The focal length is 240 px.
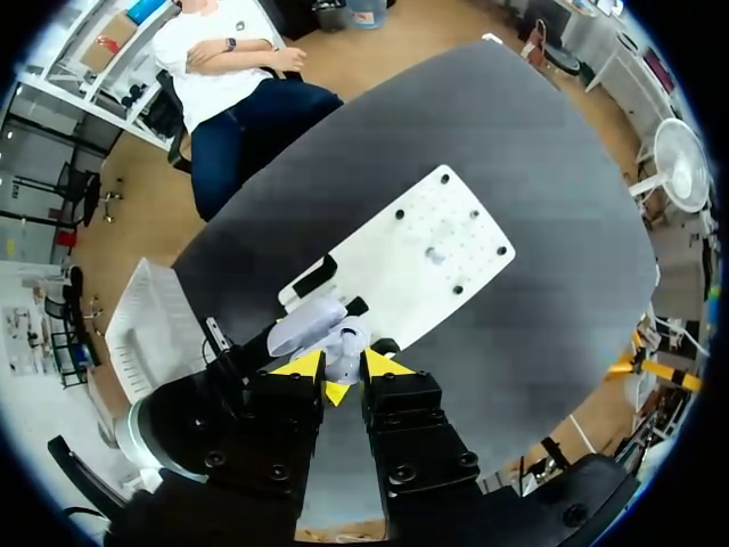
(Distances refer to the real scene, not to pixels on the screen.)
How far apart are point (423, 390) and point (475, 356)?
26.0cm

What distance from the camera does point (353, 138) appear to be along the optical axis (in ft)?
1.067

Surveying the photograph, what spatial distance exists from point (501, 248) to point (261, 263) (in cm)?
33.7

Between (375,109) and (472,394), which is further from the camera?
(375,109)

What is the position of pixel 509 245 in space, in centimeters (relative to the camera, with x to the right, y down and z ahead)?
(21.1, -2.7, 27.2)

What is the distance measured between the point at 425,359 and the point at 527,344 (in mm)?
158

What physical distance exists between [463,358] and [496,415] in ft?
0.415

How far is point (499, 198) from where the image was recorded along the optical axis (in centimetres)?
28.1

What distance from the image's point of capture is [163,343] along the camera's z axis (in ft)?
0.847

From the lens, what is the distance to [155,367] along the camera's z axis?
0.710 feet

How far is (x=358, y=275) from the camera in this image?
30.7 centimetres

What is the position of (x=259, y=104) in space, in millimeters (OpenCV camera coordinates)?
(-305, -535, 625)

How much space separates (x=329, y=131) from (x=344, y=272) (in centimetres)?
22.0

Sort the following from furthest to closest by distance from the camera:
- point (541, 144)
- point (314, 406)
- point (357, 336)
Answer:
point (541, 144), point (357, 336), point (314, 406)

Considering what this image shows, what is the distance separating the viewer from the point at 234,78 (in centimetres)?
57.7

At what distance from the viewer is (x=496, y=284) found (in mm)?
278

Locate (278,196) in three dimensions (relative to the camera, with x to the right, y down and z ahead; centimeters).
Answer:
(-11.0, -10.5, 34.3)

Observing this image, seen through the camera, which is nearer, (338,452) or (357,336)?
(357,336)

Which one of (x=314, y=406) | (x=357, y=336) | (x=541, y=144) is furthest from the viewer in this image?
(x=541, y=144)

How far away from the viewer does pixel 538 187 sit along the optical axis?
0.269 metres

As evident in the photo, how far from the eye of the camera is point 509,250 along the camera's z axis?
0.272 metres

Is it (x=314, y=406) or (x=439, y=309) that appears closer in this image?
(x=314, y=406)

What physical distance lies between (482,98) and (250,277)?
1.585 feet
